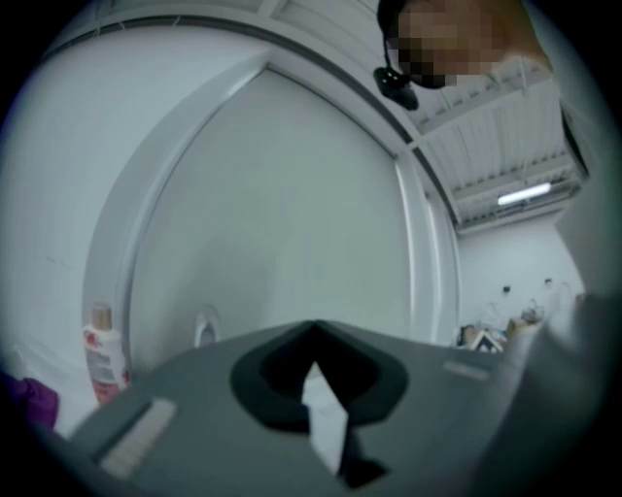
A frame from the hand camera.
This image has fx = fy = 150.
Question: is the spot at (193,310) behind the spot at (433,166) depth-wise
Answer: no

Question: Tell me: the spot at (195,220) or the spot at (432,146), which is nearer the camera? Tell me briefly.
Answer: The spot at (195,220), it seems.

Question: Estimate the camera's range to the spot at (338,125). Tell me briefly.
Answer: About 855 mm.

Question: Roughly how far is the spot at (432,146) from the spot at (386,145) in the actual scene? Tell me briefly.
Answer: Around 845 mm.

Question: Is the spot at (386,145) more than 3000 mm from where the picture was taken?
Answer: no

